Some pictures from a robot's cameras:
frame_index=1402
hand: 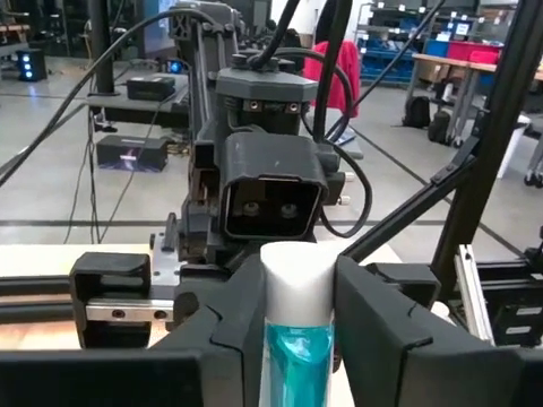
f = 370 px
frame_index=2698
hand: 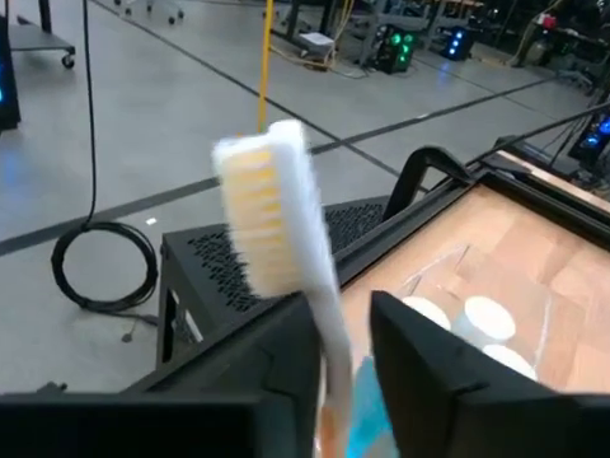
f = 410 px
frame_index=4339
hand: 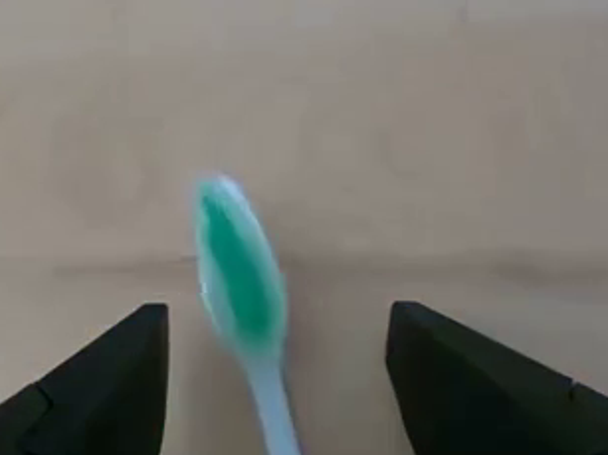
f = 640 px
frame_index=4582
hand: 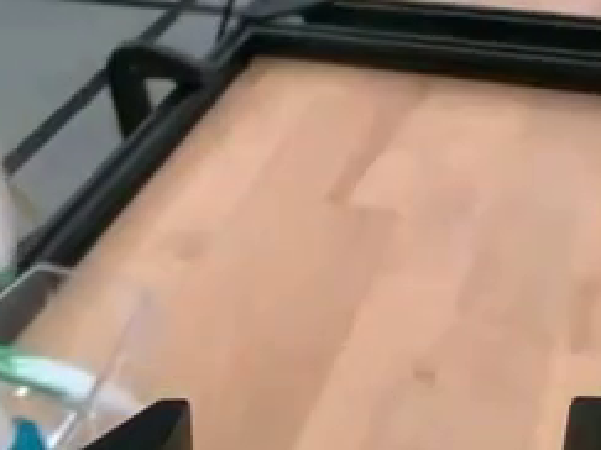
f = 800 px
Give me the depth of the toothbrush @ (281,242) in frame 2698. That's 0.08 m.
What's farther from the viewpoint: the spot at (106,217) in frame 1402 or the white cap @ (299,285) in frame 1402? The spot at (106,217) in frame 1402 is the more distant one.
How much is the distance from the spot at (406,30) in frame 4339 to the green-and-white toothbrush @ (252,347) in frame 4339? That's roughly 0.06 m.
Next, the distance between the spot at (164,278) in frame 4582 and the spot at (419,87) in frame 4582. Looks like 0.23 m.
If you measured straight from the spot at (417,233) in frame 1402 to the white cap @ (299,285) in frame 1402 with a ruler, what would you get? The distance is about 2.59 m.
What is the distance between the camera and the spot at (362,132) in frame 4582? The spot at (362,132) in frame 4582 sits about 0.51 m away.
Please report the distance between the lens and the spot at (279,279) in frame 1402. The spot at (279,279) in frame 1402 sits about 0.09 m away.
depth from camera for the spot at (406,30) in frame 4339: Approximately 0.12 m.
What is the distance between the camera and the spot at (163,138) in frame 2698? The camera is 2.17 m from the spot at (163,138) in frame 2698.
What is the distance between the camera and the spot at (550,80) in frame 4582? Roughly 0.54 m.
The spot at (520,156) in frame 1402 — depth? 4.05 m, roughly.
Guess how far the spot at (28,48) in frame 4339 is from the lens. Roughly 0.13 m from the viewpoint.
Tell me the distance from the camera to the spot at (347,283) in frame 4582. The spot at (347,283) in frame 4582 sits about 0.41 m away.
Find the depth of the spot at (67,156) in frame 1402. Estimated at 3.09 m.
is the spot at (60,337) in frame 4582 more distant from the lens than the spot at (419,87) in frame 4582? no
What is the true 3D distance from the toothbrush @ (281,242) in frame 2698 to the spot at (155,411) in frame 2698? Just about 0.05 m.
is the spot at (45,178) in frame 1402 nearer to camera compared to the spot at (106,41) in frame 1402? no
